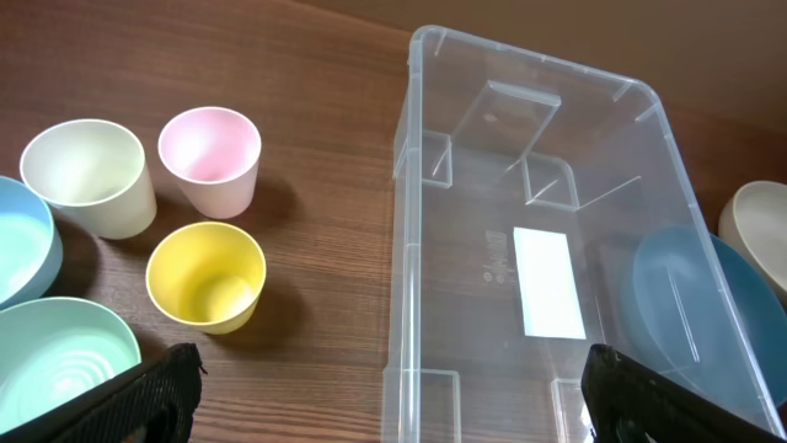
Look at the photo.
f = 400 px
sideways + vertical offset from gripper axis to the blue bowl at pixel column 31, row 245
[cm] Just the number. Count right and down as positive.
[-30, 9]
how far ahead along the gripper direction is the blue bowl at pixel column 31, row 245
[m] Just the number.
0.21
